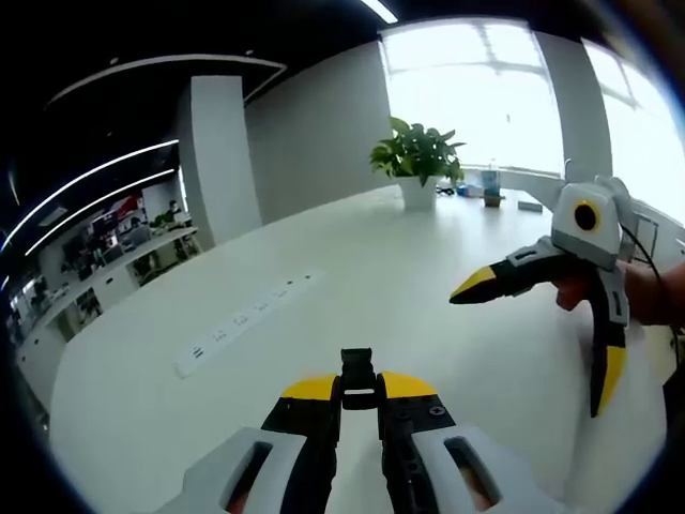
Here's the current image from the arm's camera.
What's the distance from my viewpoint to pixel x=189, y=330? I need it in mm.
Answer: Pixel x=189, y=330 sits about 287mm away.
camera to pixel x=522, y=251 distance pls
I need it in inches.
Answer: Around 7.3in.
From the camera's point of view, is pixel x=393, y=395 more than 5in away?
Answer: no
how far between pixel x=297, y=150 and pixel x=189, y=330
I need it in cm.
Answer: Roughly 304.3cm in a straight line.
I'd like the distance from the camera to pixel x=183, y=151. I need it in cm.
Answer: 191.4cm.
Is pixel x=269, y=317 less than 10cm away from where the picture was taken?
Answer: no
